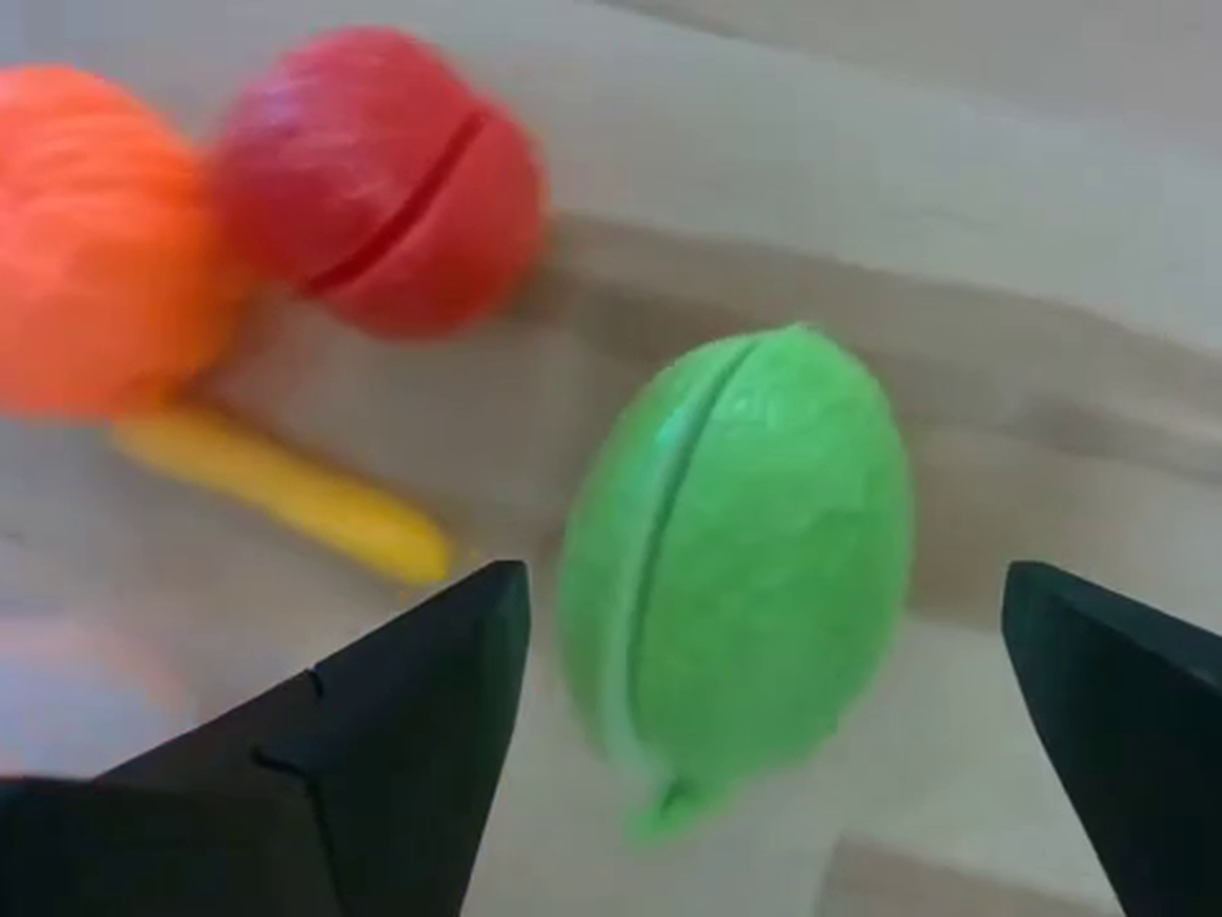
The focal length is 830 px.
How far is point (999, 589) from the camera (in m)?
0.148
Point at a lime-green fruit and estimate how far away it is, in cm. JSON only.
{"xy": [737, 574], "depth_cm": 10.7}
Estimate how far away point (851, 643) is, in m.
0.115
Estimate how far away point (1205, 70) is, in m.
0.136
